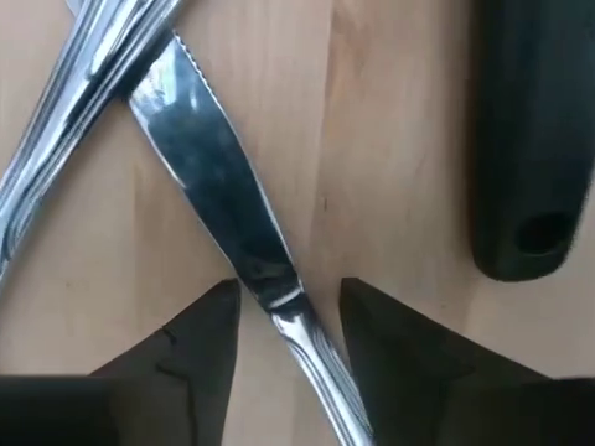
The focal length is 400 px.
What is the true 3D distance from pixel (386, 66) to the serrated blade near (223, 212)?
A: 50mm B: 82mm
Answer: A: 50mm
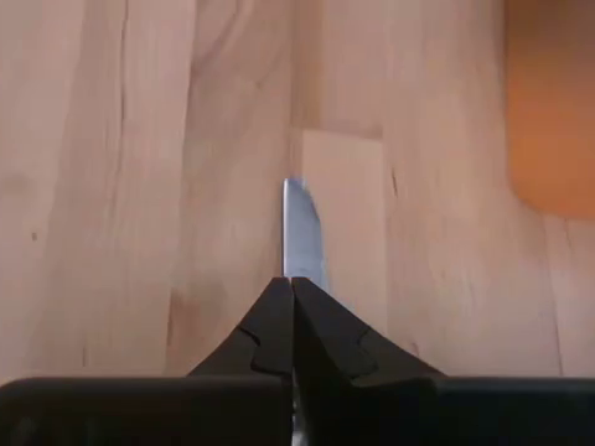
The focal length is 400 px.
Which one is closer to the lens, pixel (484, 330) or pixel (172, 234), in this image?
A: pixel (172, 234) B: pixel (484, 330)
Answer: A: pixel (172, 234)
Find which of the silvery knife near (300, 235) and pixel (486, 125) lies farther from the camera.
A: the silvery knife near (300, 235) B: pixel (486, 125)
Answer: B: pixel (486, 125)
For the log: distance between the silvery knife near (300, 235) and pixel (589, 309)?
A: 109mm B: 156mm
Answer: B: 156mm
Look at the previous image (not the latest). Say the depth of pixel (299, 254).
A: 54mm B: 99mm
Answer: B: 99mm
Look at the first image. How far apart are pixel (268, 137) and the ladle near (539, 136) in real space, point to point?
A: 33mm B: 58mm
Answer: B: 58mm
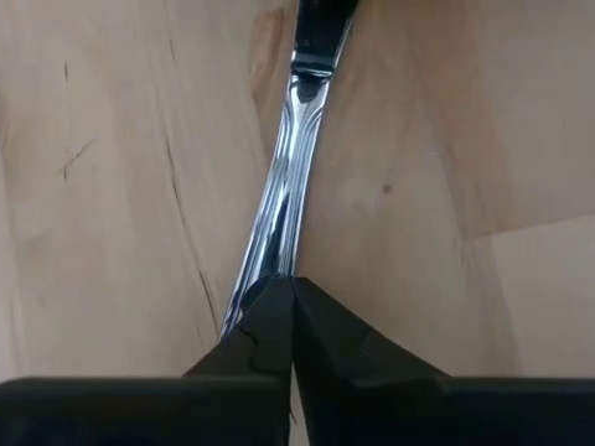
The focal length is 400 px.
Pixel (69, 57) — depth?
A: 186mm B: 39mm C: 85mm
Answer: C: 85mm
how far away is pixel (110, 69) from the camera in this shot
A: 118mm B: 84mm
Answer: B: 84mm
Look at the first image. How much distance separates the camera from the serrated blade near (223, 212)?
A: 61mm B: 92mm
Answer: B: 92mm
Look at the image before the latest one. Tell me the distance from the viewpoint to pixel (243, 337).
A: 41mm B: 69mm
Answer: B: 69mm
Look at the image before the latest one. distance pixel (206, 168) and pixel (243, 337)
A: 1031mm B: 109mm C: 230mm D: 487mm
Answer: B: 109mm
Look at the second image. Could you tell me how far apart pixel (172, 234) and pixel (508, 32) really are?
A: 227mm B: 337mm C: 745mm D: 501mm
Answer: A: 227mm
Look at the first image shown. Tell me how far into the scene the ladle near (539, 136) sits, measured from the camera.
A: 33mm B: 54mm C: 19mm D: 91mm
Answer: D: 91mm
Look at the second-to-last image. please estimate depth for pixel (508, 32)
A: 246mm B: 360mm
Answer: A: 246mm
